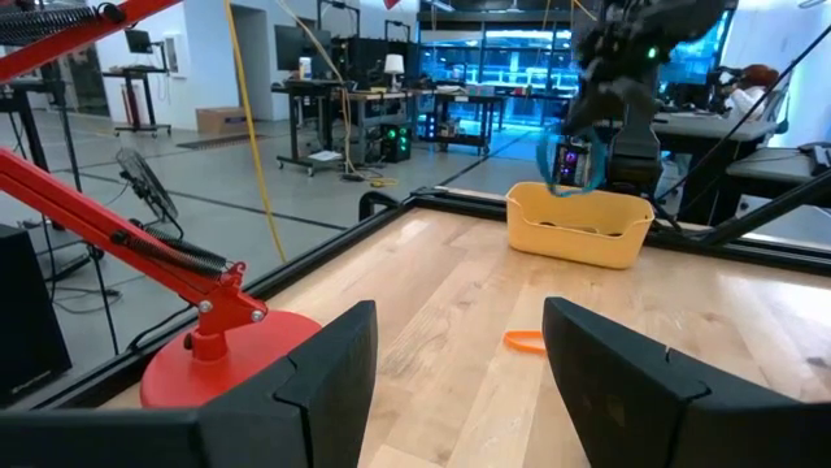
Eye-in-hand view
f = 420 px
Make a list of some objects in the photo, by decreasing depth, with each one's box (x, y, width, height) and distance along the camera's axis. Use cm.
cardboard box: [196, 107, 51, 27], 572.2 cm
black computer tower: [380, 125, 33, 37], 492.2 cm
black standing desk: [103, 68, 68, 70], 479.3 cm
black computer monitor: [125, 30, 28, 25], 476.2 cm
white table lamp: [384, 55, 21, 37], 452.7 cm
black computer monitor: [275, 26, 56, 48], 431.3 cm
black standing desk: [271, 79, 70, 98], 430.7 cm
black computer tower: [0, 224, 71, 183], 145.6 cm
black standing desk: [595, 113, 183, 113], 117.9 cm
orange rubber band: [502, 330, 45, 25], 41.8 cm
red desk lamp: [0, 0, 321, 408], 35.7 cm

